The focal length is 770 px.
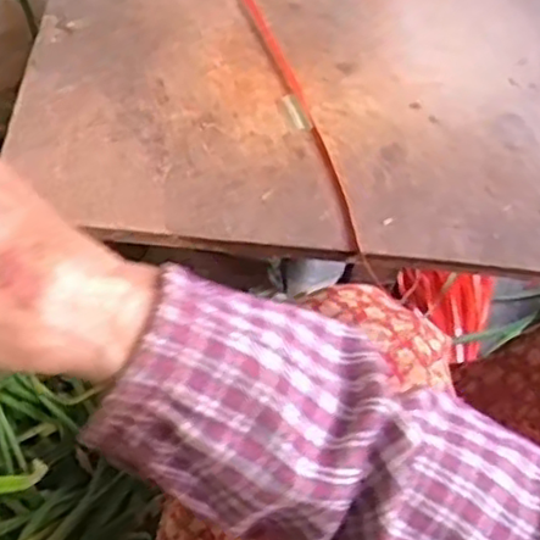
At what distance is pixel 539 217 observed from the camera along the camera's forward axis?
0.52 meters

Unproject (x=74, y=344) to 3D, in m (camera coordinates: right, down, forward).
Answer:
(-0.058, 0.022, 0.228)

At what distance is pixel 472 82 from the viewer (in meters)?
0.58

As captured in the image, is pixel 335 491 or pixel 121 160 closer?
pixel 335 491

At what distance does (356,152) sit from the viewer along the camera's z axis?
535mm

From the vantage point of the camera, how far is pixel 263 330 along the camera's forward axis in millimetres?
257

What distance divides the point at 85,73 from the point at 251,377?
0.37m

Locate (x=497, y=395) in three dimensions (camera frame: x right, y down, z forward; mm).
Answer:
(154, 85, 554)

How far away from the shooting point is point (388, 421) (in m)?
0.26

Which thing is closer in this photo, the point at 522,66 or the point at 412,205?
the point at 412,205

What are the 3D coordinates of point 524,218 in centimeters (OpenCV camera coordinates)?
(16.4, -3.4, 52.1)

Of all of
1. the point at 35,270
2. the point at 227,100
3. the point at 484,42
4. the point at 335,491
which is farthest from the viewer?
the point at 484,42

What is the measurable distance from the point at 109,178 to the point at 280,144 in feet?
0.40

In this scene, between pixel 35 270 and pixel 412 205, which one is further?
pixel 412 205

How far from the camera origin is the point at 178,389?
0.771 ft

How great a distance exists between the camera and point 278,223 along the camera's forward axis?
0.50m

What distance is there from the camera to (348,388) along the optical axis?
268 mm

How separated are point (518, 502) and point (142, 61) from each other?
405mm

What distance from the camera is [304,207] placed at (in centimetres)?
50.8

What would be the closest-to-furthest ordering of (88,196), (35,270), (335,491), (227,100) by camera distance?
1. (35,270)
2. (335,491)
3. (88,196)
4. (227,100)

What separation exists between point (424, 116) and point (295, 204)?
123mm

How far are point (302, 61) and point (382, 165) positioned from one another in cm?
10.4

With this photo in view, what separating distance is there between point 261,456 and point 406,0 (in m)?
0.48
